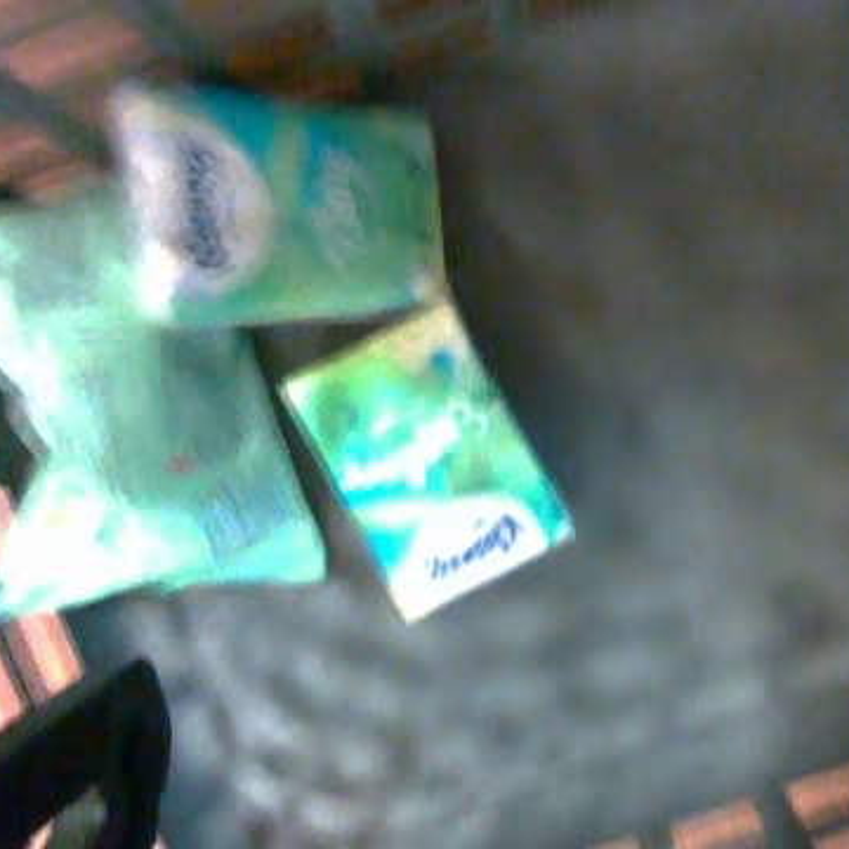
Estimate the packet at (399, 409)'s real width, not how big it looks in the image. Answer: Maybe 0.051 m.
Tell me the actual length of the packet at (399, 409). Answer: Maybe 0.073 m.
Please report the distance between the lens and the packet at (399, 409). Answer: I'd say 0.206 m.
